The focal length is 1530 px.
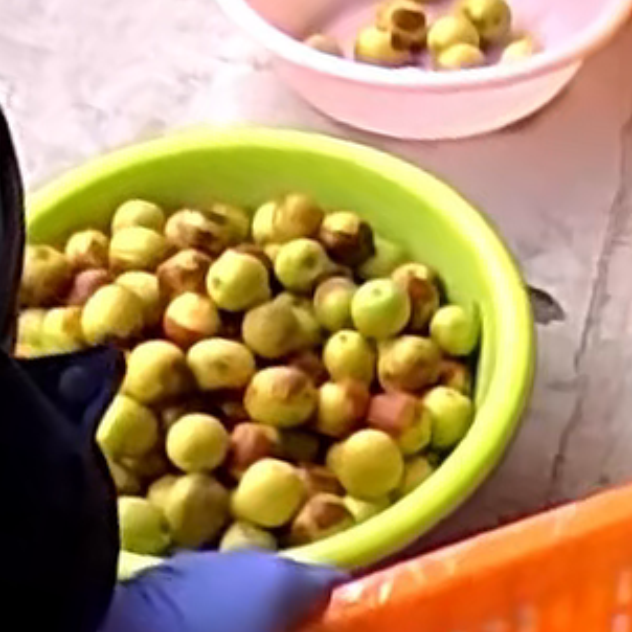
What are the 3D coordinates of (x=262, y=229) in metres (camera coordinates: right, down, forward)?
(-0.034, -0.057, 1.002)

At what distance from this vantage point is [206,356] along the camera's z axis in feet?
2.911

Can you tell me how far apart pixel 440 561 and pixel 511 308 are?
311mm

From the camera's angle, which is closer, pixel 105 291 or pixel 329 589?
pixel 329 589

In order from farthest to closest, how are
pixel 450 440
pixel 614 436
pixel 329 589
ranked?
1. pixel 614 436
2. pixel 450 440
3. pixel 329 589

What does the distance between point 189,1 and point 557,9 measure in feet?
1.042

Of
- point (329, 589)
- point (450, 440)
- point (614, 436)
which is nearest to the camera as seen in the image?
point (329, 589)

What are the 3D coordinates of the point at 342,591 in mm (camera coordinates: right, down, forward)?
(11, 111, 634)

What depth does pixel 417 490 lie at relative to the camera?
33.74 inches

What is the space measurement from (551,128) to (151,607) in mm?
719

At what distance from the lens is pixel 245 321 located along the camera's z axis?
2.964 ft

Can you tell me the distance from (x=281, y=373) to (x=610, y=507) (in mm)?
285

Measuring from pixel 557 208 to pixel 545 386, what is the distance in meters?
0.151

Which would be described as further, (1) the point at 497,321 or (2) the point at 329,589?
(1) the point at 497,321

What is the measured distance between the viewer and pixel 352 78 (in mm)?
1136

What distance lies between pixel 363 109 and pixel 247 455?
379 mm

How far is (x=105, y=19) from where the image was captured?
131.9cm

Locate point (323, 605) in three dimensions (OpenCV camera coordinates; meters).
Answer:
(0.004, 0.116, 0.629)

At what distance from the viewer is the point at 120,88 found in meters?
1.269

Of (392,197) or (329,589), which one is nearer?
(329,589)

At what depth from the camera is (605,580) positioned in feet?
2.232

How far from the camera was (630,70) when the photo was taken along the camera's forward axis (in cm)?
126.7

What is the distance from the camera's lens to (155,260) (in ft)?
3.133
